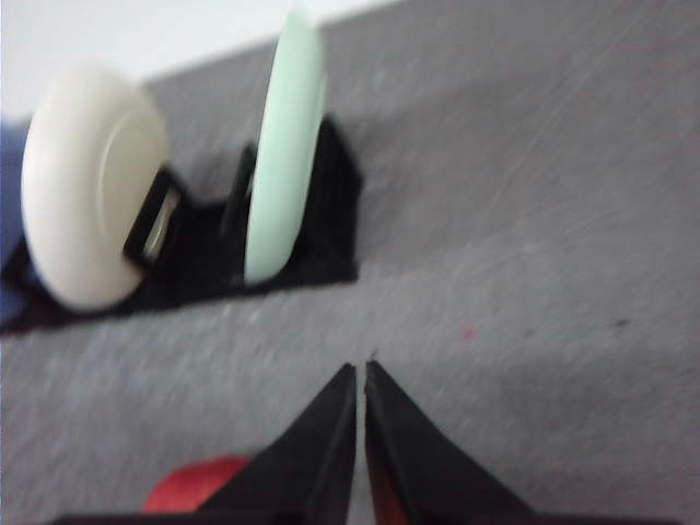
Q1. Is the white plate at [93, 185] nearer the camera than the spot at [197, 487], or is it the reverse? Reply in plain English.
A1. From the camera's viewpoint, the closer of the white plate at [93, 185] and the spot at [197, 487] is the spot at [197, 487].

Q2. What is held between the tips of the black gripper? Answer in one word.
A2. Nothing

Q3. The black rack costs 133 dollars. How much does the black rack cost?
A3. The black rack costs 133 dollars.

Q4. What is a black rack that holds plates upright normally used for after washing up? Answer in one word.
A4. Drying

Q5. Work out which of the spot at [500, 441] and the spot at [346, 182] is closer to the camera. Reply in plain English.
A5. Comparing how far the spot at [500, 441] and the spot at [346, 182] are from the camera, the nearer is the spot at [500, 441].

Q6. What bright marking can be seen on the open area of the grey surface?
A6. A small pink spot

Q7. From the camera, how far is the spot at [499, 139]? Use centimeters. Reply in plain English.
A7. The distance from the camera to the spot at [499, 139] is 42.5 cm.

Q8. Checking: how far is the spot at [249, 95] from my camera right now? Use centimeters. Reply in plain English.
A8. The picture puts the spot at [249, 95] at a depth of 62.6 cm.

